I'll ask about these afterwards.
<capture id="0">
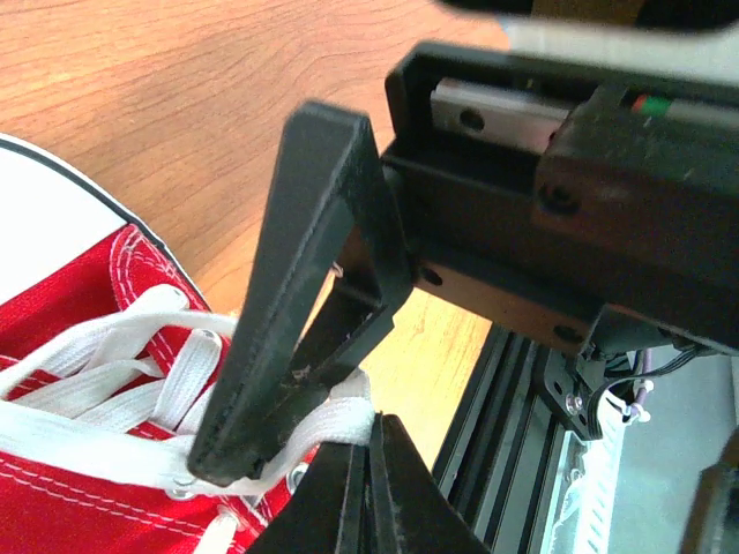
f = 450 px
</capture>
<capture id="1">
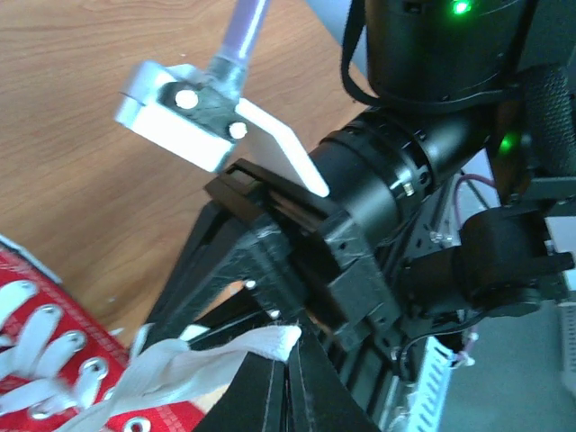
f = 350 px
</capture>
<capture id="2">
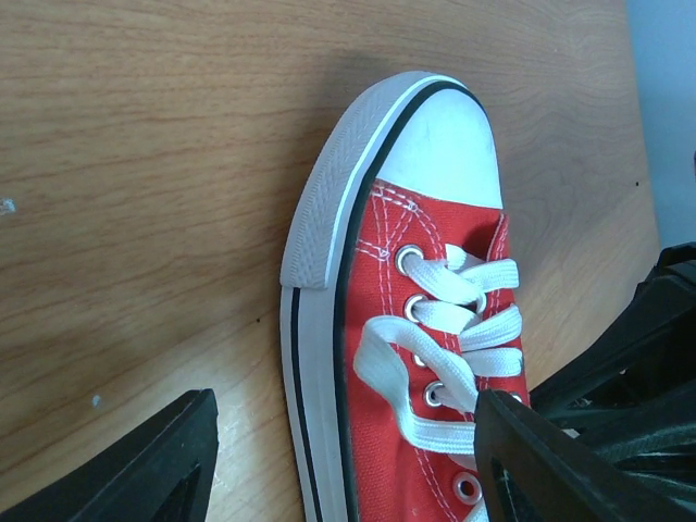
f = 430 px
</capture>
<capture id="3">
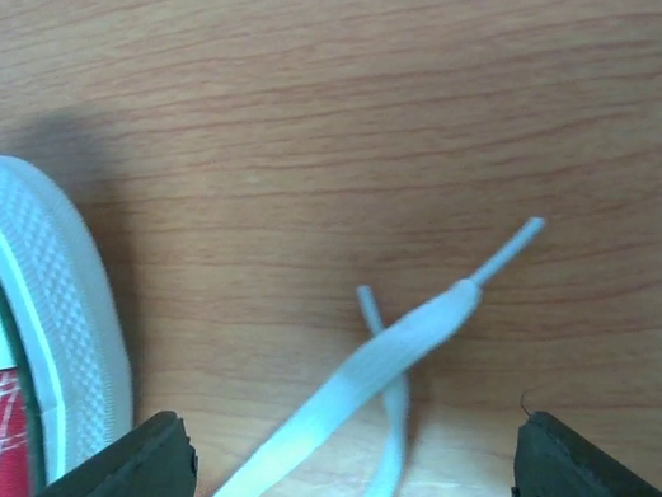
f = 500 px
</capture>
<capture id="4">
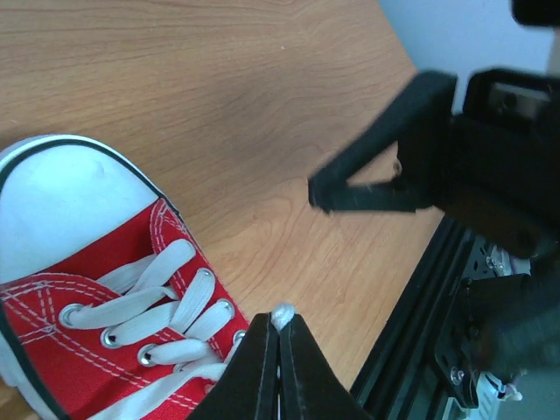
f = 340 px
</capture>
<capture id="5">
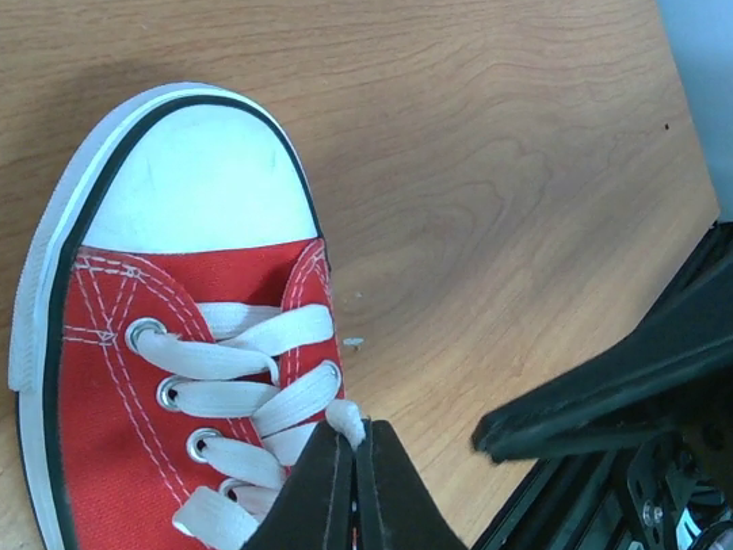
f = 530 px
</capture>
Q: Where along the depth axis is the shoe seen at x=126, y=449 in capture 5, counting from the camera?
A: 130 millimetres.
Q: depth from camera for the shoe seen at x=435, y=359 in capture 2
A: 137 millimetres.
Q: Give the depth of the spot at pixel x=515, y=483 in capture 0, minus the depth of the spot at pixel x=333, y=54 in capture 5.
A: 45 millimetres.
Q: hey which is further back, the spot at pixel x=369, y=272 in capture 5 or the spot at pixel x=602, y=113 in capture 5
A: The spot at pixel x=602, y=113 in capture 5.
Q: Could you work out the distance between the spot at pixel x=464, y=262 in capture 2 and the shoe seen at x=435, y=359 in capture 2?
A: 35 millimetres.
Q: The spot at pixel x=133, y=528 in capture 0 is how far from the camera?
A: 114 millimetres.
